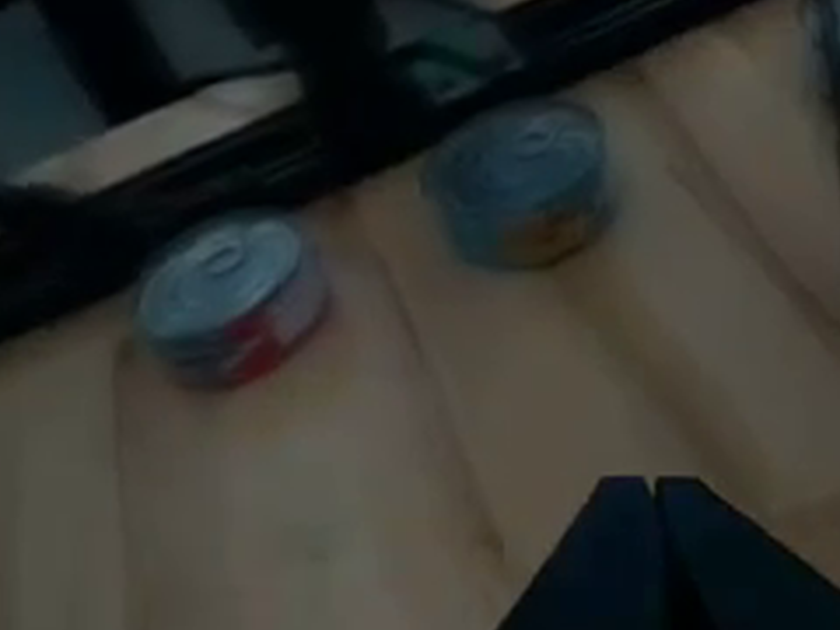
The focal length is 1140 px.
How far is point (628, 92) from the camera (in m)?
0.583
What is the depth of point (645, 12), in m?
0.608
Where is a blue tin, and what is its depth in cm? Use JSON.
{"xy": [519, 194], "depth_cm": 49.1}
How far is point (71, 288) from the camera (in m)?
0.578
